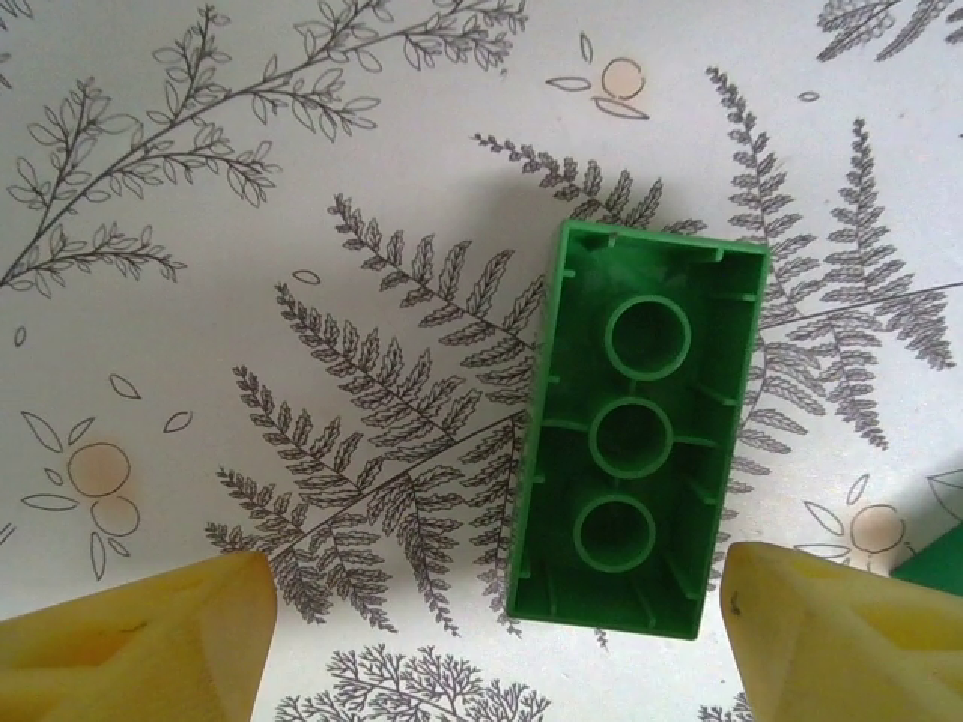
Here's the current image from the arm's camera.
> Which direction, right or left, do you sweep the green lego at (935, 567) to get it farther from the gripper, as the camera sees it? Format: JSON
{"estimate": "right"}
> If the gripper were directly over the green studded plastic brick at (653, 312) but should be over the green lego at (935, 567), which way should it shift to correct the error, right or left? Format: JSON
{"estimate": "right"}
> With y growing downward, would a filter keeping objects whose y is smaller than the y of the green lego at (935, 567) keep the green studded plastic brick at (653, 312)? Format: JSON
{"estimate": "yes"}
> Would turning the camera left reduce the error in centring the green studded plastic brick at (653, 312)? Format: JSON
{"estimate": "no"}
